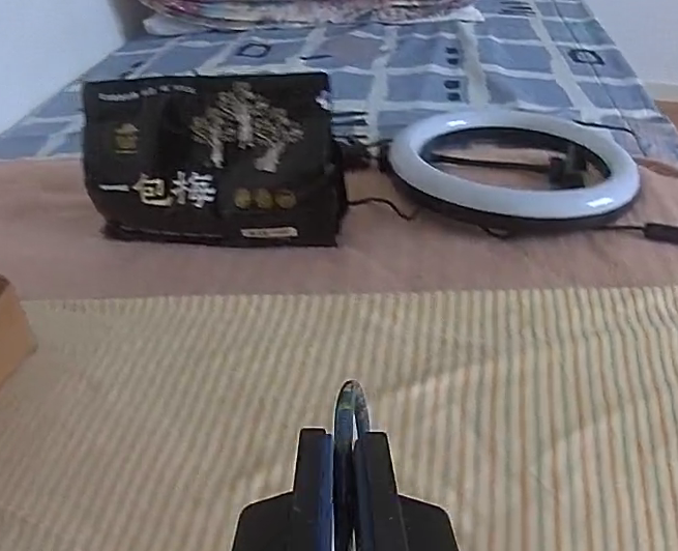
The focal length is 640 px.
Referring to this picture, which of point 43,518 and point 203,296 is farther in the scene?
point 203,296

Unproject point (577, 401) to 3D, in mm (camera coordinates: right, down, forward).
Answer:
(152, 80, 382)

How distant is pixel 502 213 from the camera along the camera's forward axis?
526 millimetres

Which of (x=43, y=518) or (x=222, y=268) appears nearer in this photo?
(x=43, y=518)

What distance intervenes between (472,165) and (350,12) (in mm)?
682

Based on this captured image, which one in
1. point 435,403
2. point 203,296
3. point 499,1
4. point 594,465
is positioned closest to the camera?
point 594,465

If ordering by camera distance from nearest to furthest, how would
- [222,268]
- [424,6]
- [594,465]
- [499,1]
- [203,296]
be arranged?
[594,465] → [203,296] → [222,268] → [424,6] → [499,1]

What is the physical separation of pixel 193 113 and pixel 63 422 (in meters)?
0.278

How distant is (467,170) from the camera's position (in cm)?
63.8

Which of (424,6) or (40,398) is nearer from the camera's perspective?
(40,398)

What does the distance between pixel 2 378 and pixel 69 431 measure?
0.089 metres

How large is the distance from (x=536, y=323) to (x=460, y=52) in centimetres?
70.3

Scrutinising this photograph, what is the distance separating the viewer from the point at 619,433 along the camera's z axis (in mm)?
359

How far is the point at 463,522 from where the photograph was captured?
32.6 centimetres

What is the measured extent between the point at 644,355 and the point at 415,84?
0.608 metres

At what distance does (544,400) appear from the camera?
1.274 ft

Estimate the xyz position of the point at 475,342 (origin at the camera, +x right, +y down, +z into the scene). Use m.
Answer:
(0.095, 0.046, 0.436)

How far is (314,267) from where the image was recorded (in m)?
0.531

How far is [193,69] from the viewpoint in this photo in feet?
3.392

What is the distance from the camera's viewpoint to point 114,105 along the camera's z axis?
0.536 metres

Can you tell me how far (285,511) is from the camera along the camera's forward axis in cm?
9.7

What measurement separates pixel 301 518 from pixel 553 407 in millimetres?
327

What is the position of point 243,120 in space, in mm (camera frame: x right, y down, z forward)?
(-79, -129, 518)
